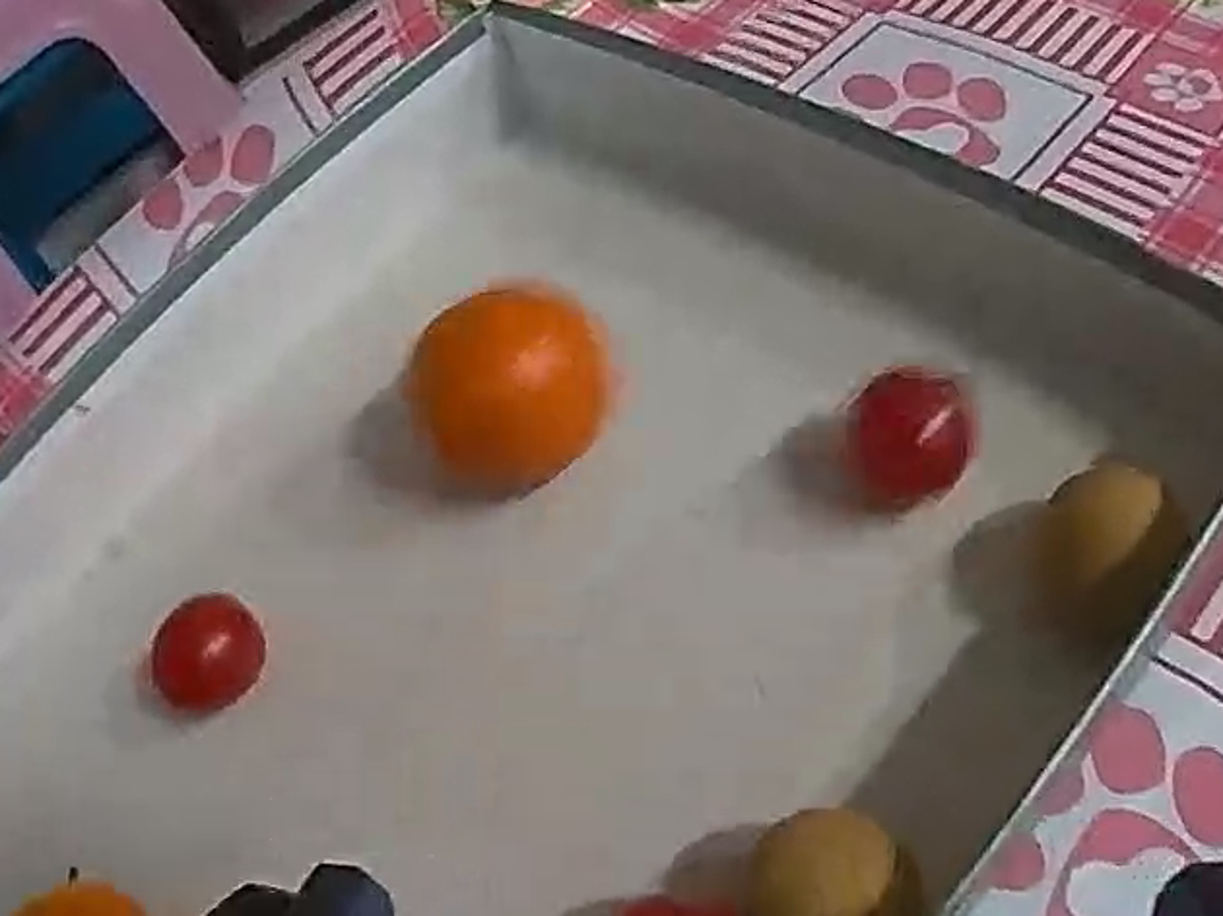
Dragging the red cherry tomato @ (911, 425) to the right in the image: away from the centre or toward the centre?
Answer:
away from the centre
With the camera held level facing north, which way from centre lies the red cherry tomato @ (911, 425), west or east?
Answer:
east
